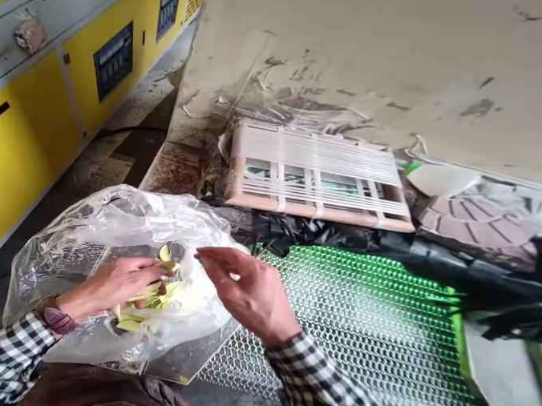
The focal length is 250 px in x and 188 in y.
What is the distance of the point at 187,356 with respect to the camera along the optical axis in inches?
14.19

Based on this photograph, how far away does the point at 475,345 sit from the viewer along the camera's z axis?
629 millimetres

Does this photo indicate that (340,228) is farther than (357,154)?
No

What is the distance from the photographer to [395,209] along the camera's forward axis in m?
0.523

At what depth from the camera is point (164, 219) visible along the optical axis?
0.318 metres

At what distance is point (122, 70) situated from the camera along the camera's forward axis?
4.647 feet

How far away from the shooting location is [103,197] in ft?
0.869

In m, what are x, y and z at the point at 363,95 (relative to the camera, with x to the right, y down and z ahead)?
(0.126, -0.220, 0.540)

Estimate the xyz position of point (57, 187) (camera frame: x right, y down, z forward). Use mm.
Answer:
(-1225, -167, 1220)

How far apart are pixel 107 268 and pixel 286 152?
1.277 feet

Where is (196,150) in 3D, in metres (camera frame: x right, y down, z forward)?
(-0.171, -0.170, 0.625)

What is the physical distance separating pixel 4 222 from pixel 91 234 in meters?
1.017

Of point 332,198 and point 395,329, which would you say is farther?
point 395,329

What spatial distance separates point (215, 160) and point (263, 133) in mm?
102

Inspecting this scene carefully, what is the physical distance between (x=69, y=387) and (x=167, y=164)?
63.1 cm

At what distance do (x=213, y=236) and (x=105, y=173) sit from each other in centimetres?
136.7

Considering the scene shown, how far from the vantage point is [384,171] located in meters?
0.575

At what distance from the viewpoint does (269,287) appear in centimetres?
27.0

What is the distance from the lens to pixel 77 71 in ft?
3.198

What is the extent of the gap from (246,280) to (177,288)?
7.12 inches
